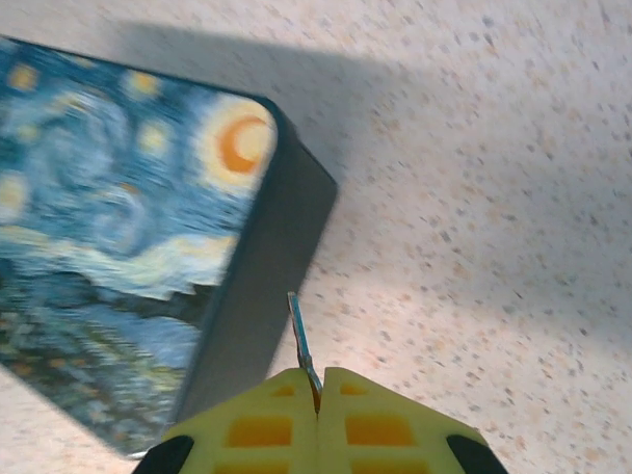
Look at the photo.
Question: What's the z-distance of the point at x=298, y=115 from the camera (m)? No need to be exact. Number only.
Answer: 0.22

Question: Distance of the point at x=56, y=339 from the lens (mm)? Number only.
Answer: 148

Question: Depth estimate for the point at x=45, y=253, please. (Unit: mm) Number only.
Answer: 157

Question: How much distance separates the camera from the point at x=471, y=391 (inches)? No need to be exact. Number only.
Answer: 7

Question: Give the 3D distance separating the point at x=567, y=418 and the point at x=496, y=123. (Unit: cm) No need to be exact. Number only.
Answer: 13

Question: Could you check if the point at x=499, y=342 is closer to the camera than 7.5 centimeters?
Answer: nope

